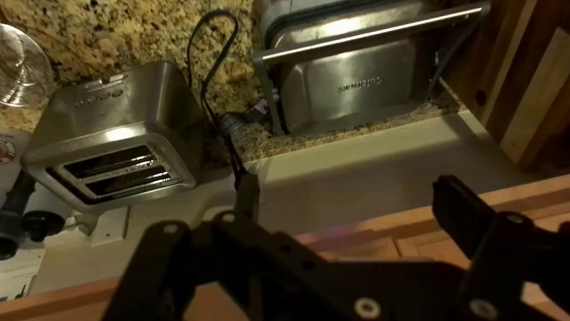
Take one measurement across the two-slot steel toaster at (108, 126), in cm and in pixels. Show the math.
Actual span ≈ 24.1 cm
Edges: (95, 81), (132, 204)
Span in the image = √((132 − 95)² + (204 − 81)²) = 128 px
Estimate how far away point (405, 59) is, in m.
0.545
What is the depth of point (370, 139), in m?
0.727
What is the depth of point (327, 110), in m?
0.601
